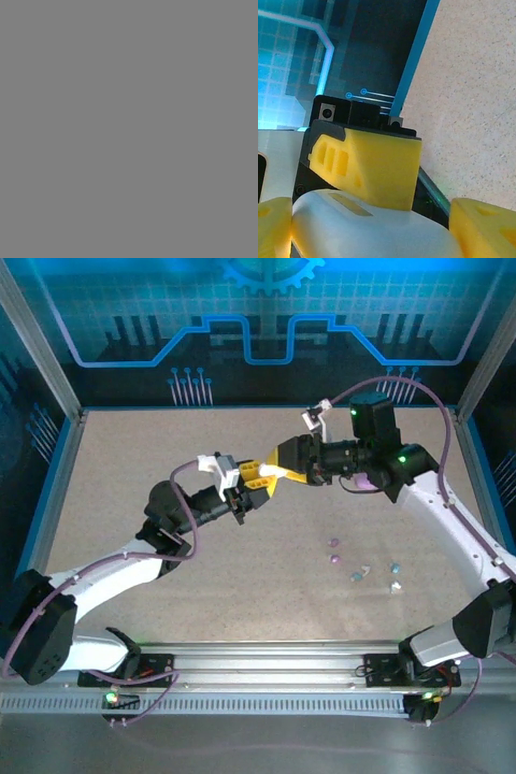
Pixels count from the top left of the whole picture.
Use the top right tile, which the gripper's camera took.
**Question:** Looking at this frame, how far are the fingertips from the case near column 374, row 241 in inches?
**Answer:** 0.8 in

